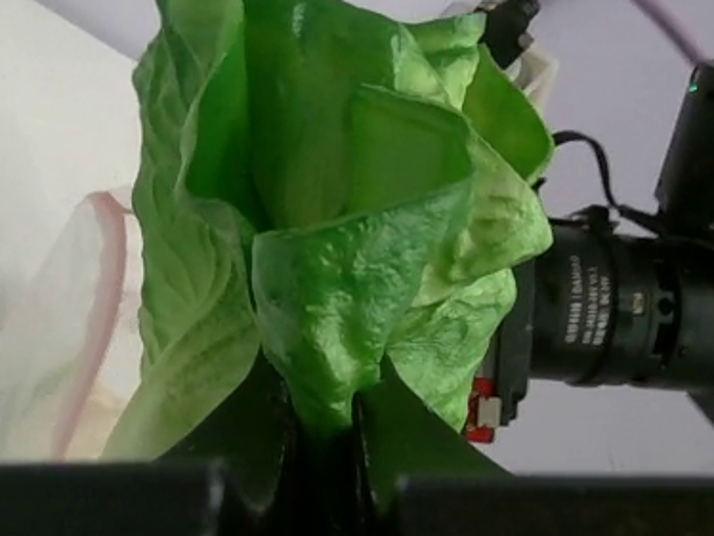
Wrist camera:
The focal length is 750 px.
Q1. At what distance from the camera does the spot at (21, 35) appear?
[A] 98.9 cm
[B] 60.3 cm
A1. B

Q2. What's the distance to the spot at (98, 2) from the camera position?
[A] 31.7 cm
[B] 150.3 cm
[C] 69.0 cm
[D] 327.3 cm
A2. C

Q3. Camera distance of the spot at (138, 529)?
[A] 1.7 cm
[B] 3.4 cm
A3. B

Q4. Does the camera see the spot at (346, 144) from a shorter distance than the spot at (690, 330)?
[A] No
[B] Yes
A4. B

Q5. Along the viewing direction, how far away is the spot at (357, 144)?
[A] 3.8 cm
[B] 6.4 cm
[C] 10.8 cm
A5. C

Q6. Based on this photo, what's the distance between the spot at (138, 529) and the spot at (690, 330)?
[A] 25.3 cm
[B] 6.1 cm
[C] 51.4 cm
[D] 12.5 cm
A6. A

